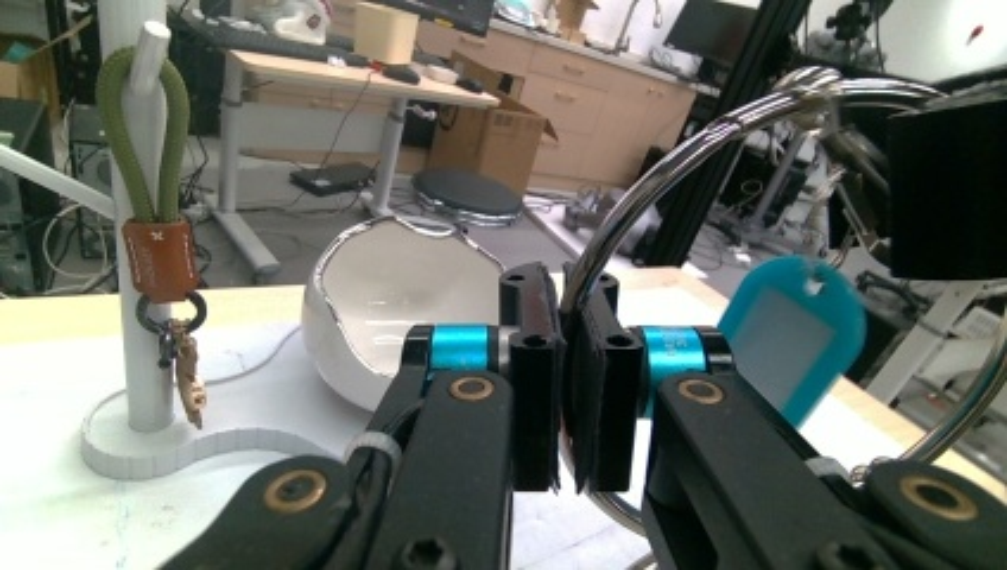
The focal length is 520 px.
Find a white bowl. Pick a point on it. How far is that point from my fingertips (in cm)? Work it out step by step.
Where the fingertips would meet: at (547, 318), depth ≈ 11.4 cm
White bowl: at (404, 274), depth ≈ 36.1 cm
Ahead = object depth - fingertip depth = 36.1 - 11.4 = 24.7 cm
Right of the fingertips ≈ -7.9 cm
Down from the fingertips ≈ -1.5 cm
Straight-line distance = √(ahead² + right² + down²) = √(24.7² + (-7.9)² + (-1.5)²) = 26.0 cm
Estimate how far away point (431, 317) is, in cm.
38.1
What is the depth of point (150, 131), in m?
0.20
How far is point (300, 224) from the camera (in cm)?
193.0
